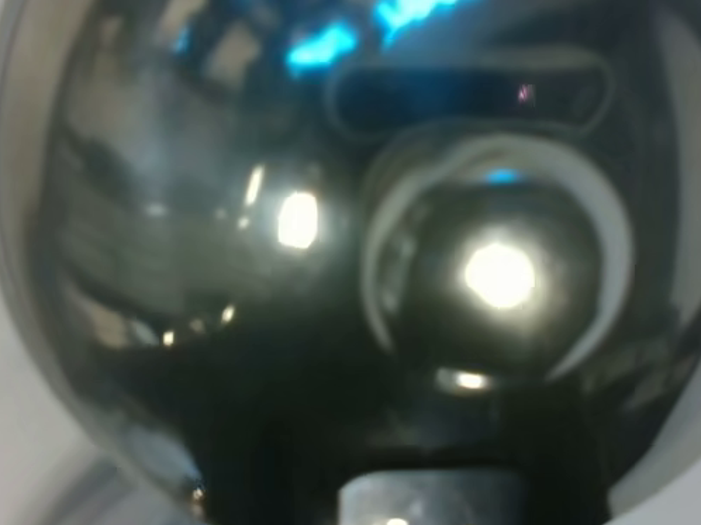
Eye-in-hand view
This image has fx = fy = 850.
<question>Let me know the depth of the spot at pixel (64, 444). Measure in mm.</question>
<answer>about 262 mm</answer>
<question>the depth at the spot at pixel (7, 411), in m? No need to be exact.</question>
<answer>about 0.24 m</answer>
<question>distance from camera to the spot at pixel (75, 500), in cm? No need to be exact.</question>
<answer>about 28 cm</answer>
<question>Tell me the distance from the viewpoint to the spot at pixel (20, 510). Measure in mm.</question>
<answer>about 264 mm</answer>
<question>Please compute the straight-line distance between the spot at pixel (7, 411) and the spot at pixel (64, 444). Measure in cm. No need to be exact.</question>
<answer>about 3 cm</answer>
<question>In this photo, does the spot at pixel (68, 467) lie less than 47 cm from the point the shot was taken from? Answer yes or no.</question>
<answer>yes</answer>
